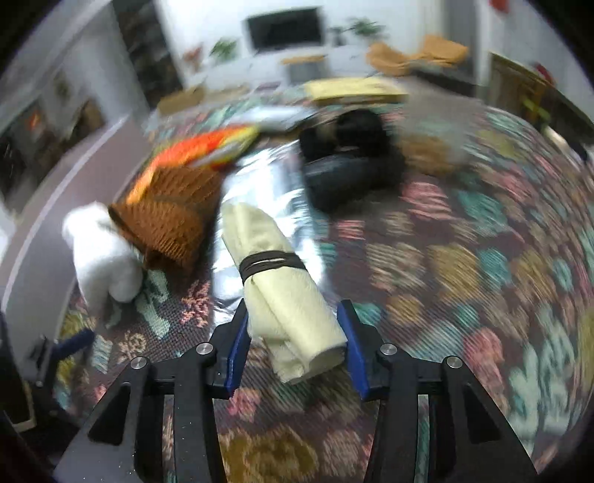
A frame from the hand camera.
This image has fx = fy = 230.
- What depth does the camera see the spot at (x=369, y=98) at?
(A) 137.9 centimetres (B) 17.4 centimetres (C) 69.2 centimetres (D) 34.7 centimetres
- (D) 34.7 centimetres
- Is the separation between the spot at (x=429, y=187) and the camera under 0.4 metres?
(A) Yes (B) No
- (A) Yes
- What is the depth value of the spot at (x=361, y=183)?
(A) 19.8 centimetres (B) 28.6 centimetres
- (A) 19.8 centimetres
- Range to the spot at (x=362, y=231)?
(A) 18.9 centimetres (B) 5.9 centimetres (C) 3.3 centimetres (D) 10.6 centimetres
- (A) 18.9 centimetres
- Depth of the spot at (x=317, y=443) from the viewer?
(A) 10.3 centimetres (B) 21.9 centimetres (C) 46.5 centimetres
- (A) 10.3 centimetres
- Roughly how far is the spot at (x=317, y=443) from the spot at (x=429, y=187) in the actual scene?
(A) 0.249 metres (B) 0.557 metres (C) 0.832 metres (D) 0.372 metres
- (A) 0.249 metres
